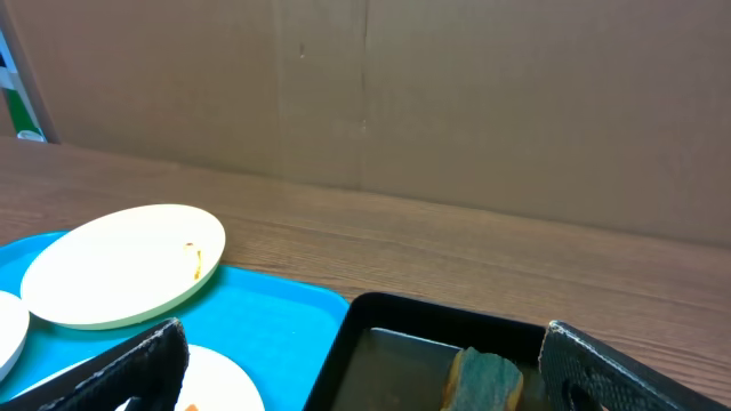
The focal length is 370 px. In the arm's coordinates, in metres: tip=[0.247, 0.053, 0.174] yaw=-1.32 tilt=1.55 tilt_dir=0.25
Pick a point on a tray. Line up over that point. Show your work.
Tray: pixel (265, 319)
Spot straight below the gripper: below the image
Gap right in the image: about -0.084 m
Gap up in the image: about 0.200 m
Image right, in the arm's axes = (cos(yaw), sin(yaw)) = (cos(-1.32), sin(-1.32)) = (0.248, -0.969)
Image up, in the arm's axes = (-sin(yaw), cos(yaw)) = (0.969, 0.248)
Move = gap right * image right + gap up * image up = -0.084 * (0.248, -0.969) + 0.200 * (0.969, 0.248) = (0.173, 0.131) m
Target = tip + move = (0.247, 0.053) + (0.173, 0.131) = (0.420, 0.184) m
Distance to move = sqrt(0.173^2 + 0.131^2) = 0.217 m
Lined up to begin with (within 0.02 m)? 0.217 >= 0.02, so no
